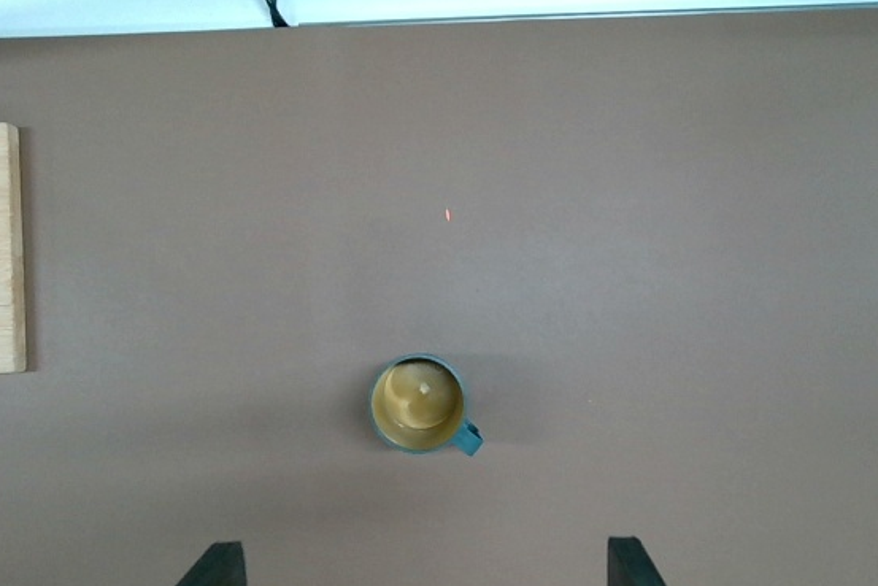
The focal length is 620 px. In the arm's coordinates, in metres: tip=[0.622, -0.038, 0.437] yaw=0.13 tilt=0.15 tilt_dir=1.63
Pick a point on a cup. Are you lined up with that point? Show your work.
Cup: at (419, 394)
Going straight down, the gripper lands at: (447, 402)
Offset right in the picture ≈ -0.027 m
Offset up in the picture ≈ 0.009 m
Picture right, in the arm's axes = (cos(yaw), sin(yaw)) = (cos(0.13), sin(0.13)) = (0.992, 0.130)
Picture up, in the arm's axes = (-sin(yaw), cos(yaw)) = (-0.130, 0.992)
Move = offset right * picture right + offset up * picture up = -0.027 * (0.992, 0.130) + 0.009 * (-0.130, 0.992) = (-0.028, 0.005) m
Target = tip + move = (0.622, -0.038) + (-0.028, 0.005) = (0.594, -0.033) m
Distance to move = sqrt((-0.028)^2 + 0.005^2) = 0.028 m
Lined up (within 0.02 m)? 0.028 >= 0.02, so no
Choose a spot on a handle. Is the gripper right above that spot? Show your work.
Handle: at (469, 439)
Going straight down, the gripper lands at: (447, 402)
Offset right in the picture ≈ 0.019 m
Offset up in the picture ≈ -0.025 m
Picture right, in the arm's axes = (cos(yaw), sin(yaw)) = (cos(0.13), sin(0.13)) = (0.992, 0.130)
Picture up, in the arm's axes = (-sin(yaw), cos(yaw)) = (-0.130, 0.992)
Move = offset right * picture right + offset up * picture up = 0.019 * (0.992, 0.130) + (-0.025) * (-0.130, 0.992) = (0.022, -0.022) m
Target = tip + move = (0.622, -0.038) + (0.022, -0.022) = (0.644, -0.060) m
Distance to move = sqrt(0.022^2 + (-0.022)^2) = 0.031 m
Lined up (within 0.02 m)? 0.031 >= 0.02, so no
